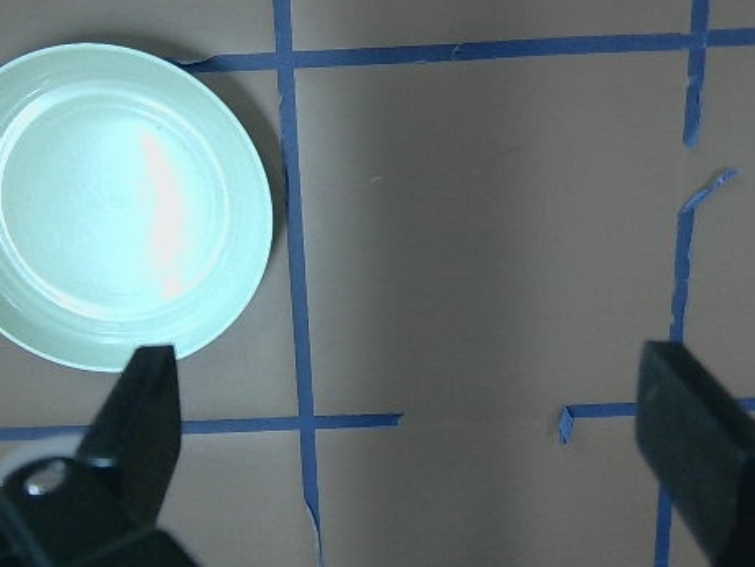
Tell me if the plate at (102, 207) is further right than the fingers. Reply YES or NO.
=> NO.
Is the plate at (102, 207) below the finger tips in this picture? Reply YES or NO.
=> NO.
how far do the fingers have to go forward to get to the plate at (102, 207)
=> Something like 29.6 cm.
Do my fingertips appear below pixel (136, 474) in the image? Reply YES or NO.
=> NO.
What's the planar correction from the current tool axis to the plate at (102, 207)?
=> You'd move 16.7 cm left and 4.2 cm down.
